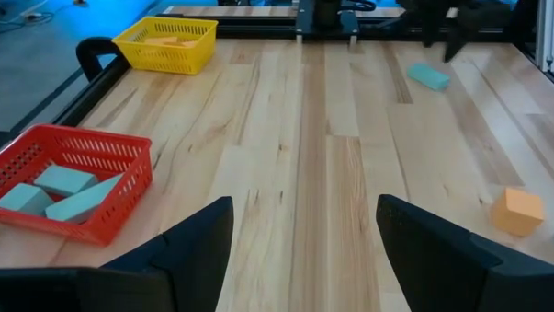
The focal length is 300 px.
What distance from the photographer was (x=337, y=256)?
28.0cm

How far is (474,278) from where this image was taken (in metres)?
0.060

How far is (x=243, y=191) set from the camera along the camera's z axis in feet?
1.107

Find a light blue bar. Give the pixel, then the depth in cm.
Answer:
(429, 76), 48.4 cm

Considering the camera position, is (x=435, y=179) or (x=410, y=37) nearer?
(x=435, y=179)

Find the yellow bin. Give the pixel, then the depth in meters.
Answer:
[165, 42], 0.519 meters

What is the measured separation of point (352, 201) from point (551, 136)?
0.296 m

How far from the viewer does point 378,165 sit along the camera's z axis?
360 mm

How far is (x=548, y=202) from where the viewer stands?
31.5cm

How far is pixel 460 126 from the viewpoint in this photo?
1.337 feet

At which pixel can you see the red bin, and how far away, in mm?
(68, 181), 330 mm

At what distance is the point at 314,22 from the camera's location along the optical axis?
60.3cm

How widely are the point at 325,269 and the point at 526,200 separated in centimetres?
20.5

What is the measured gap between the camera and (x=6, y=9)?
300.0 centimetres

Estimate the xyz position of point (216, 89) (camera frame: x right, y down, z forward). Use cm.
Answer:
(-9.9, -10.8, 48.9)

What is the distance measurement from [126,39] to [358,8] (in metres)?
0.473

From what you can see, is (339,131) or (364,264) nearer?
(364,264)

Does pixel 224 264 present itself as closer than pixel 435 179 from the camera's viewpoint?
Yes

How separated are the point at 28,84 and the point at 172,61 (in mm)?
2253

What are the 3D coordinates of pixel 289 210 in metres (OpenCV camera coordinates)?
(0.014, 0.058, 0.318)
